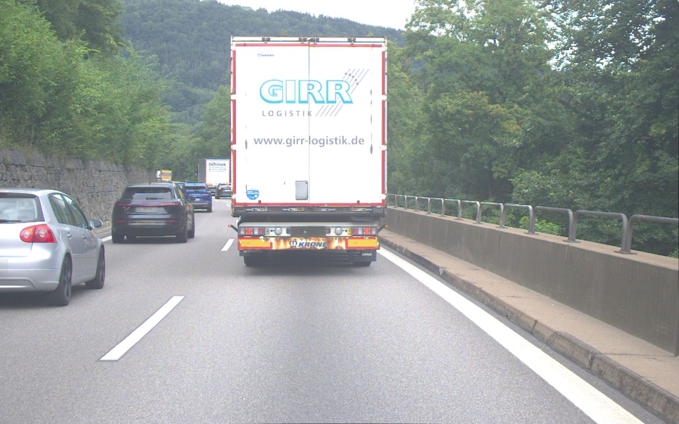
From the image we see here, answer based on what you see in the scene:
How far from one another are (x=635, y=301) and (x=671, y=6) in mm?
23594

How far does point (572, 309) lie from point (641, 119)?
819 inches

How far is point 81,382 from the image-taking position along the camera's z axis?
30.7 ft

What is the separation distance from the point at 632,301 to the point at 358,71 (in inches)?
335

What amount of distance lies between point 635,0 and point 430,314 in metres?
23.5

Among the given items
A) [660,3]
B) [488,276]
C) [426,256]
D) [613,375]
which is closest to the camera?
[613,375]

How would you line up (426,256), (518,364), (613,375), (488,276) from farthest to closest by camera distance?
(426,256)
(488,276)
(518,364)
(613,375)

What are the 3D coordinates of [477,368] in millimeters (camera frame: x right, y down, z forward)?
(1179, 1342, 10183)

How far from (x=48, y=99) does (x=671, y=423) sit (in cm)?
2725

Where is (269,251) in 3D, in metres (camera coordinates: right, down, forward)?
(-1.08, 0.70, 19.23)

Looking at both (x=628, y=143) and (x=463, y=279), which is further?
(x=628, y=143)

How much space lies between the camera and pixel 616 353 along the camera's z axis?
1007cm

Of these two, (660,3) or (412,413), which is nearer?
(412,413)

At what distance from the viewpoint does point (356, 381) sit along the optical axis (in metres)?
9.57

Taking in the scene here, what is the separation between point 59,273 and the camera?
14.0m

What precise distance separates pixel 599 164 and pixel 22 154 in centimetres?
1702

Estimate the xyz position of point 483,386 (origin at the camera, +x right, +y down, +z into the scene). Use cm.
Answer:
(112, 136, 928)

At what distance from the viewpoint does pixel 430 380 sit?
31.3 feet

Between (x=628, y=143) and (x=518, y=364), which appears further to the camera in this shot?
(x=628, y=143)

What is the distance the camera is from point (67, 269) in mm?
14467

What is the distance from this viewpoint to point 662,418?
795 cm

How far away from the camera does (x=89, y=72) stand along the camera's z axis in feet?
116

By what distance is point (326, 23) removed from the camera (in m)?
19.1
